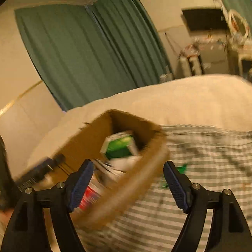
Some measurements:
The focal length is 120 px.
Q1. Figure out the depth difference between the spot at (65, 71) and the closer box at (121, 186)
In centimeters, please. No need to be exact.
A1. How much farther the spot at (65, 71) is than the box at (121, 186) from the camera: 96 cm.

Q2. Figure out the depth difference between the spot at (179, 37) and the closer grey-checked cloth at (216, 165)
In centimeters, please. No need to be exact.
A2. How much farther the spot at (179, 37) is than the grey-checked cloth at (216, 165) from the camera: 117 cm.

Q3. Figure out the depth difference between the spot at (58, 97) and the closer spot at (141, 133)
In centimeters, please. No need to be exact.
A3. How much farther the spot at (58, 97) is than the spot at (141, 133) from the camera: 79 cm.

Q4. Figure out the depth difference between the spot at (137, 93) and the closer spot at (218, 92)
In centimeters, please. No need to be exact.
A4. How much farther the spot at (137, 93) is than the spot at (218, 92) from the camera: 29 cm.

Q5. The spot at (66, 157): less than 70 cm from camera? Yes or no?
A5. yes

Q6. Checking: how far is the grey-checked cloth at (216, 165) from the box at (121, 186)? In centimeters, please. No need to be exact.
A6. In the real scene, the grey-checked cloth at (216, 165) and the box at (121, 186) are separated by 26 cm, point to point.

